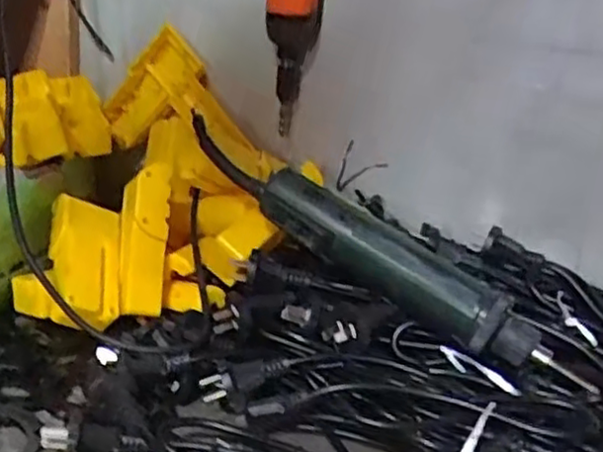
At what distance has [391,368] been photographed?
476mm

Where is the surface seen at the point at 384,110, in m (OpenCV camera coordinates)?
(0.065, -0.091, 0.574)

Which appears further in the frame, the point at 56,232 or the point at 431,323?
the point at 56,232

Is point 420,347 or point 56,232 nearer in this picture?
point 420,347

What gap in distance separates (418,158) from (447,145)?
3.1cm

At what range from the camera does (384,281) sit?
19.52 inches

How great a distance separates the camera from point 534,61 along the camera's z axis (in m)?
0.49

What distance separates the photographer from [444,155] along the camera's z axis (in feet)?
1.98

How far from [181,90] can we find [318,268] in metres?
0.23

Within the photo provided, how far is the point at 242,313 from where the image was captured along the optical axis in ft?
1.61

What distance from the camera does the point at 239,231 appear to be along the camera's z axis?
0.56m

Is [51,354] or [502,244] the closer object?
[51,354]

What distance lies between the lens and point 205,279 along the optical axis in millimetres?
555

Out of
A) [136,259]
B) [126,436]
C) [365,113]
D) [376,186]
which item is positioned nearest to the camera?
[126,436]

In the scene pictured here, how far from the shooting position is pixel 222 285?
55.3cm

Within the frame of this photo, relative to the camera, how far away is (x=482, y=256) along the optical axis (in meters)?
0.56

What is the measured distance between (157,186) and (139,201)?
17 mm

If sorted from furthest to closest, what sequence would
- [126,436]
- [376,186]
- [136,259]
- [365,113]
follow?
[376,186], [365,113], [136,259], [126,436]

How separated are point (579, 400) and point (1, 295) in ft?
1.40

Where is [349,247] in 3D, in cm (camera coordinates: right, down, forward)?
(3.3, 1.5, 49.0)

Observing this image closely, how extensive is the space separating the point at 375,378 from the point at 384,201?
20.5 centimetres

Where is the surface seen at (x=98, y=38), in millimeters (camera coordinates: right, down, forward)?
(-188, -174, 666)

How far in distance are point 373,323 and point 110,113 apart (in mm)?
353
